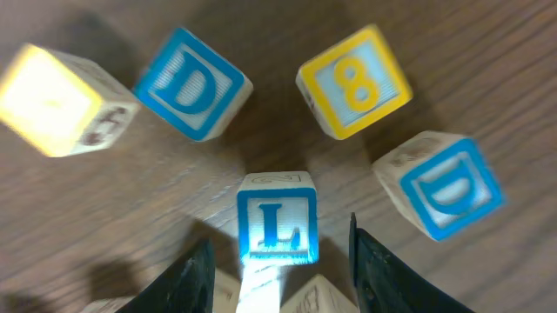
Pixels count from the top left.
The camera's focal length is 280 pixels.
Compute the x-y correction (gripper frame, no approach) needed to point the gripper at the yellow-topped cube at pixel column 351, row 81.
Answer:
right: 2.6 centimeters / up: 5.4 centimeters
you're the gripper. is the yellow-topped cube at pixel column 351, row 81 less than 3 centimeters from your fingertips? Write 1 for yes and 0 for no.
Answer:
0
